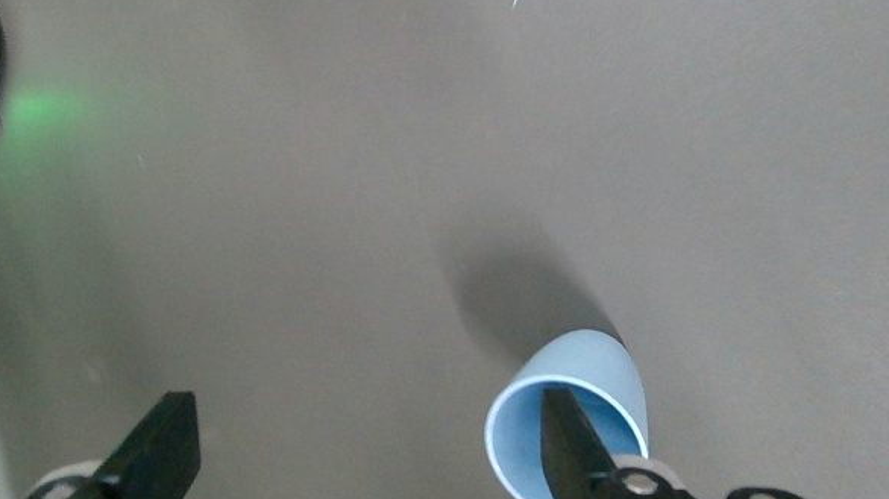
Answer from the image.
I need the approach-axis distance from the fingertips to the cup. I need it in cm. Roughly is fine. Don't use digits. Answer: Thirteen centimetres
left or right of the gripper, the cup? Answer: Right
